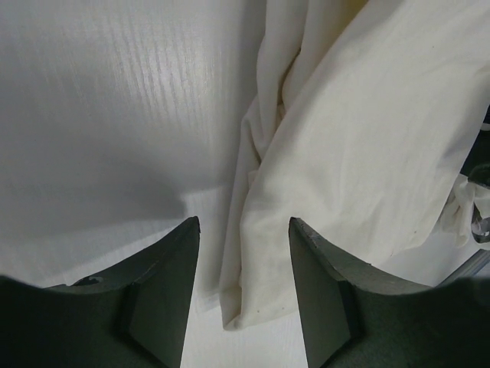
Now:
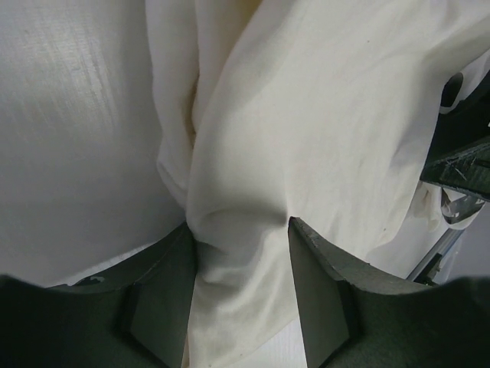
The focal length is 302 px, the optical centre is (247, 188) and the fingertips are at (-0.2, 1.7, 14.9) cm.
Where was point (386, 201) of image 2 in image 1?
[422, 201]
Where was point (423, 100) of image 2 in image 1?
[469, 112]
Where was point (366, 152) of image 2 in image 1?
[412, 150]
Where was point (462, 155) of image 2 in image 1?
out of view
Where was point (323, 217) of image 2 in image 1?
[369, 201]
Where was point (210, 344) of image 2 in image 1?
[260, 293]
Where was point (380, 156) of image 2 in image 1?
[422, 156]
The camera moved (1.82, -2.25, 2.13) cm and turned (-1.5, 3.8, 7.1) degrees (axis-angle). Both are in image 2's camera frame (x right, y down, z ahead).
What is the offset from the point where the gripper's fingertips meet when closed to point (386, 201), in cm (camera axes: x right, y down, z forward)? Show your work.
Same point in image 1: (422, 201)
Lens distortion: small
With the camera's turn undone = (422, 201) rotated by (1.5, -3.8, -7.1) degrees = (396, 173)
Disparity in y = 173 - 201 = -28 px
Pixels from centre = 173 - 188 = -15 px
Depth = (focal length * move down - pixels from centre * move ahead) / disparity = (302 * (-2.25) - (-15) * 2.13) / (-28) = (-679.5 - (-31.95)) / (-28) = -647.55 / (-28) = 23.1 cm
Right of the camera = (x - centre x) * depth / focal length = (386 - 247) * 23.1 / 302 = 10.6 cm
Down from the camera = (y - centre y) * depth / focal length = (201 - 188) * 23.1 / 302 = 1.0 cm
From the fingertips = (right, down, depth) - fingertips = (10.6, 1.0, 23.1) - (-0.2, 1.7, 14.9) = (10.8, -0.7, 8.2) cm
Is that point where the fingertips would close? no
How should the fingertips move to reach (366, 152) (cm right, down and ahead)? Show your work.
Same point in image 1: (412, 150)
Lens distortion: small
With the camera's turn undone = (412, 150) rotated by (1.5, -3.8, -7.1) degrees = (381, 125)
Disparity in y = 125 - 152 = -27 px
Pixels from centre = 125 - 188 = -63 px
Depth = (focal length * move down - pixels from centre * move ahead) / disparity = (302 * (-2.25) - (-63) * 2.13) / (-27) = (-679.5 - (-134.19)) / (-27) = -545.31 / (-27) = 20.2 cm
Right of the camera = (x - centre x) * depth / focal length = (366 - 247) * 20.2 / 302 = 8.0 cm
Down from the camera = (y - centre y) * depth / focal length = (152 - 188) * 20.2 / 302 = -2.4 cm
From the fingertips = (right, down, depth) - fingertips = (8.0, -2.4, 20.2) - (-0.2, 1.7, 14.9) = (8.2, -4.1, 5.3) cm
Is that point where the fingertips would close? no
